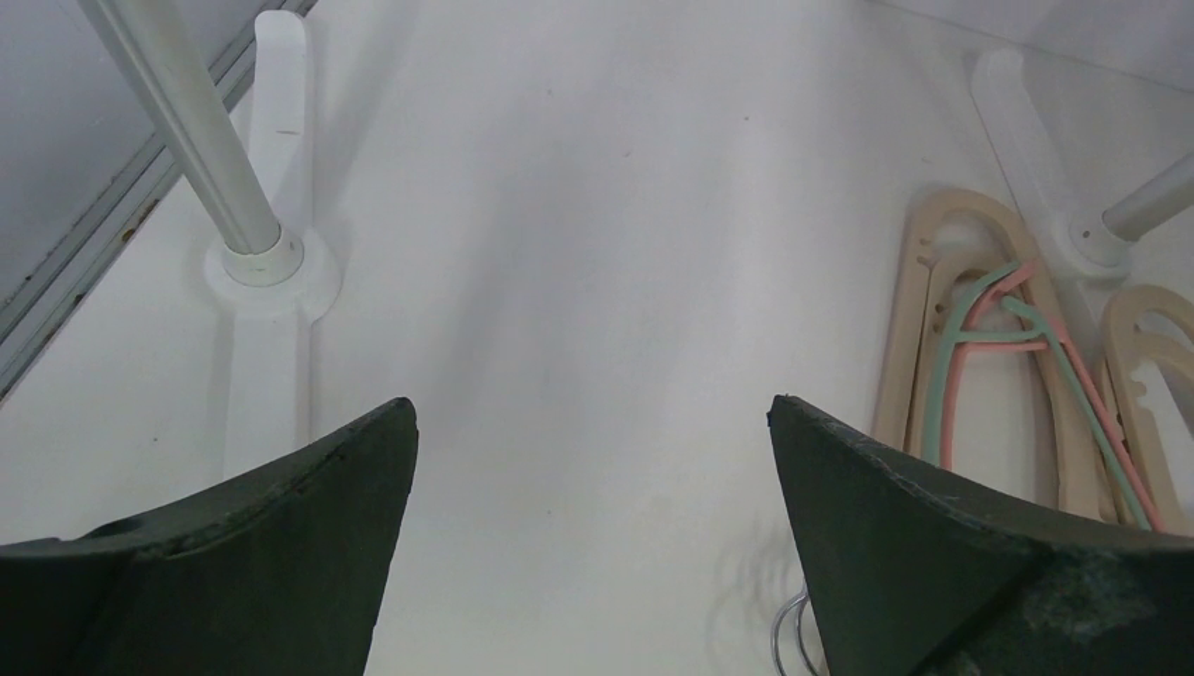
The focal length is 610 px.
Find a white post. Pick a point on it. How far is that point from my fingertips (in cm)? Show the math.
Where the fingertips would meet: at (593, 412), depth ≈ 14.9 cm
White post: at (230, 189), depth ≈ 25.3 cm
Ahead = object depth - fingertip depth = 25.3 - 14.9 = 10.4 cm
Right of the fingertips ≈ -15.4 cm
Down from the fingertips ≈ -8.1 cm
Distance = sqrt(ahead^2 + right^2 + down^2) = sqrt(10.4^2 + (-15.4)^2 + (-8.1)^2) = 20.3 cm
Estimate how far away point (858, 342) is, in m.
0.357
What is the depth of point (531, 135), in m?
0.396
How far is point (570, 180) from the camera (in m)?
0.382
